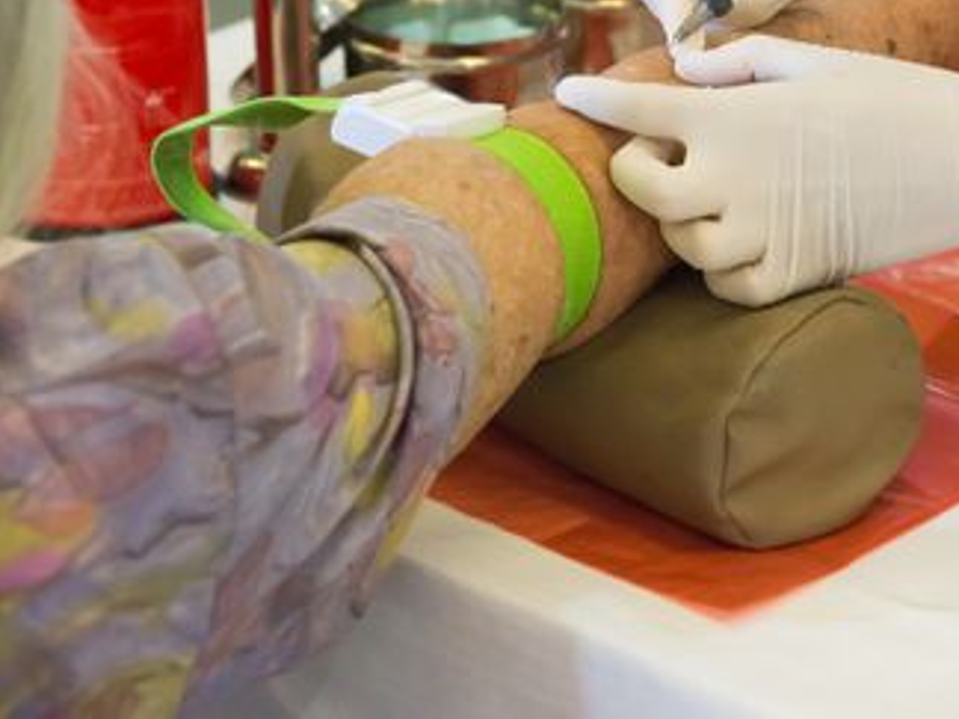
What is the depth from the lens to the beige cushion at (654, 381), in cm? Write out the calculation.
Edge pixels: (256, 218), (922, 424)
True size across the line of sight ≈ 22.3 cm
Apparent size = sqrt((922 - 256)^2 + (424 - 218)^2) = 697 px
Focal length ≈ 3810 px
Depth = focal length * true size / apparent size = 3810 * 22.3 / 697 = 121.9 cm
